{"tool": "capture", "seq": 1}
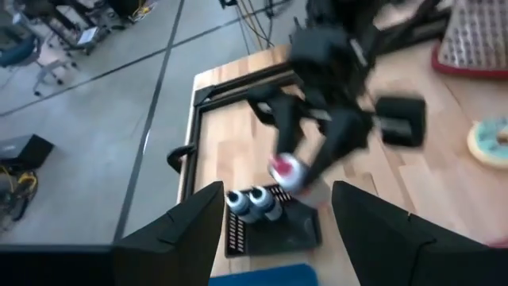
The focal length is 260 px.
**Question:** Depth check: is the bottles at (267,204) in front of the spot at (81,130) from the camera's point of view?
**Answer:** yes

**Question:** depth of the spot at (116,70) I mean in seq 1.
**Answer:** 3.20 m.

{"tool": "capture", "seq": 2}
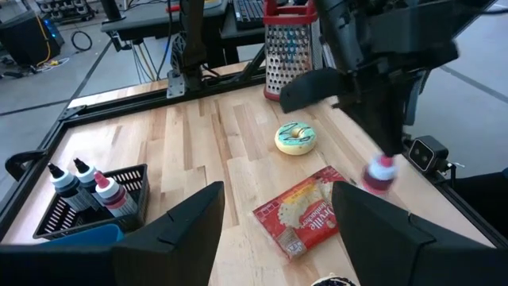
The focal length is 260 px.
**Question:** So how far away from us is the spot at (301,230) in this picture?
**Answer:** It's roughly 0.36 m from the lens.

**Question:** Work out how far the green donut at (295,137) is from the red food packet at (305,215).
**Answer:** Just about 0.17 m.

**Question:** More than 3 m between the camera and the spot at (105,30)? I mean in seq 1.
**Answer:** yes

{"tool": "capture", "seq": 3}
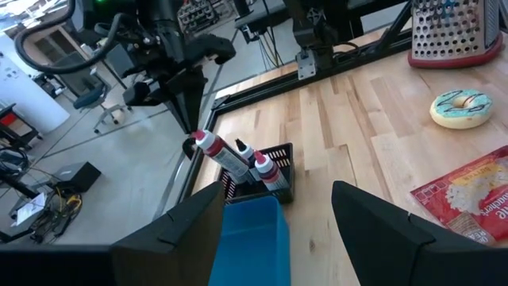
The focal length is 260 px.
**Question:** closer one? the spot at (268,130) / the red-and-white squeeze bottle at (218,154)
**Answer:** The red-and-white squeeze bottle at (218,154) is nearer the lens.

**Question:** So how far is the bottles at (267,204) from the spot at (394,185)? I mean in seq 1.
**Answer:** Around 0.21 m.

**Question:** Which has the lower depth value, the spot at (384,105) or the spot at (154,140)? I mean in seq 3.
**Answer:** It's the spot at (384,105).

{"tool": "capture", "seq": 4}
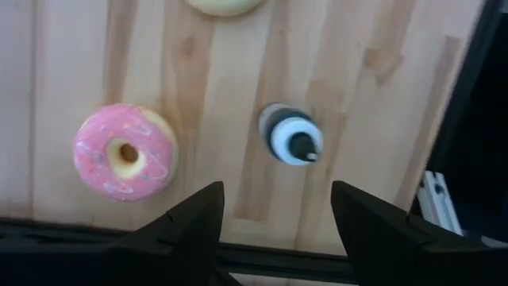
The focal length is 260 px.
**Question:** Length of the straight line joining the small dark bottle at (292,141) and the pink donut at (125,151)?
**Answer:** About 0.15 m apart.

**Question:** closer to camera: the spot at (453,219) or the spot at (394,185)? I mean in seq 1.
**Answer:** That's the spot at (453,219).

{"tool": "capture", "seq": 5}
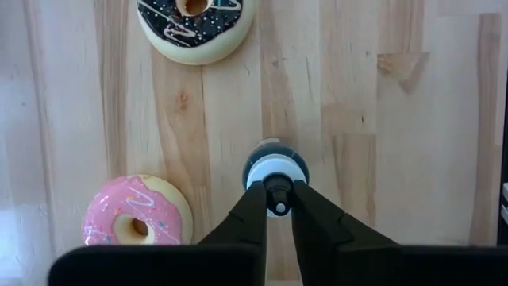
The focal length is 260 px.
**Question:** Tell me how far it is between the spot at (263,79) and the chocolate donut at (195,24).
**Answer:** Approximately 0.06 m.

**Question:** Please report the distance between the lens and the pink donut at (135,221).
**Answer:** Close to 0.20 m.

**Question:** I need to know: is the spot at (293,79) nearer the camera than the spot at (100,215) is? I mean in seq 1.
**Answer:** yes

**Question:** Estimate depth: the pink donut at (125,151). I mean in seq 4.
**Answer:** I'd estimate 0.22 m.

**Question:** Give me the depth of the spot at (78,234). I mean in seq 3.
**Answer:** Close to 2.28 m.

